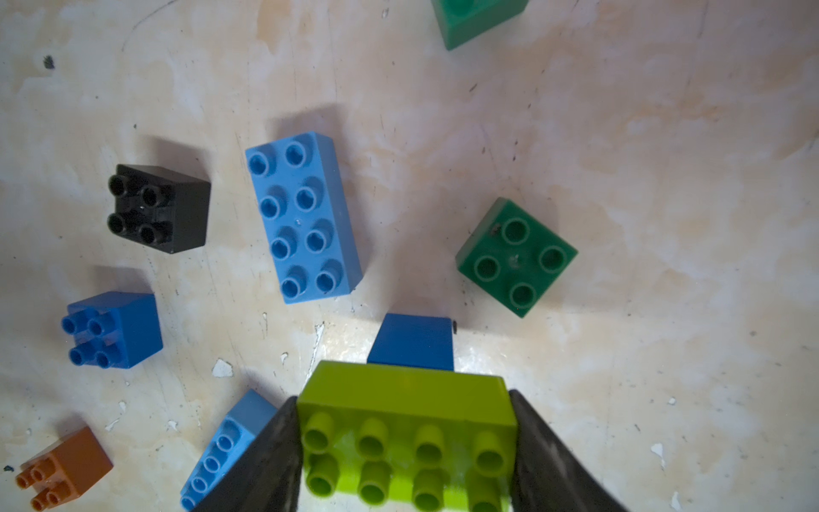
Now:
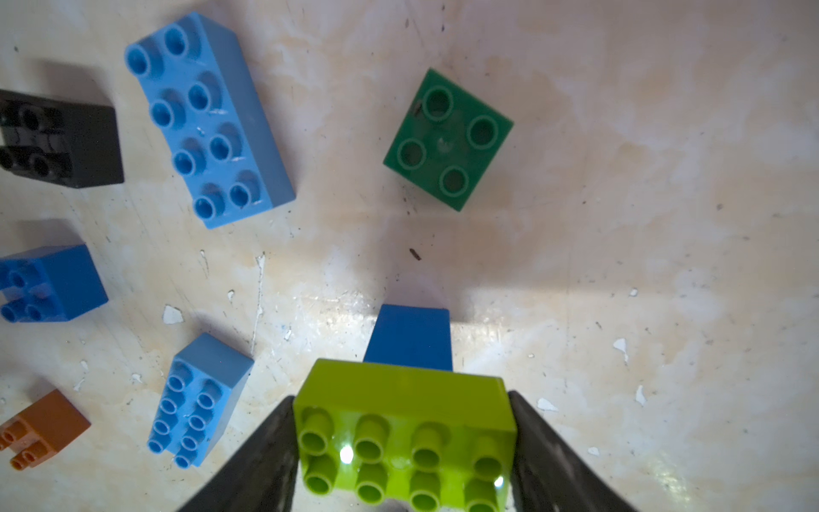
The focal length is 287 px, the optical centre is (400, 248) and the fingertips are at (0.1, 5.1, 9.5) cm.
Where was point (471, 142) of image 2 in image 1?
[541, 266]
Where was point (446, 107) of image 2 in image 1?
[522, 235]
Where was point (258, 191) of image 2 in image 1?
[340, 279]
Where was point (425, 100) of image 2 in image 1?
[504, 226]
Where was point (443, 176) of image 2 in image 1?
[514, 289]
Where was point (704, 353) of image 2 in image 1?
[739, 467]
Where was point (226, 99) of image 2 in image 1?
[326, 201]
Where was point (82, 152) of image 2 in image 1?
[182, 222]
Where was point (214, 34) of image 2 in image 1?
[323, 147]
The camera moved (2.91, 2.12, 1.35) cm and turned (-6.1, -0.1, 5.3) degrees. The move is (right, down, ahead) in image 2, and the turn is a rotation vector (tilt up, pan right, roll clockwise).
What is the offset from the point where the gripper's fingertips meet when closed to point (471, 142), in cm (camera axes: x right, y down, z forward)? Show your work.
In image 1: (541, 266)
Lens distortion: small, but non-square pixels can throw off triangulation
Estimated depth ≈ 9.1 cm
Right of the camera ≈ 2.2 cm
Down from the camera ≈ -3.1 cm
Offset = (right, down, depth) - fingertips = (2.2, -3.1, 9.1) - (0.1, 5.1, 9.5) = (2.1, -8.2, -0.4) cm
Is that point where the fingertips would close? no
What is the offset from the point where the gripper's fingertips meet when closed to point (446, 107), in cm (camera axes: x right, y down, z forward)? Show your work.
In image 1: (522, 235)
Lens distortion: small, but non-square pixels can throw off triangulation
Estimated depth ≈ 9.2 cm
Right of the camera ≈ 1.5 cm
Down from the camera ≈ -4.2 cm
Offset = (right, down, depth) - fingertips = (1.5, -4.2, 9.2) - (0.1, 5.1, 9.5) = (1.4, -9.3, -0.3) cm
Is that point where the fingertips would close? no
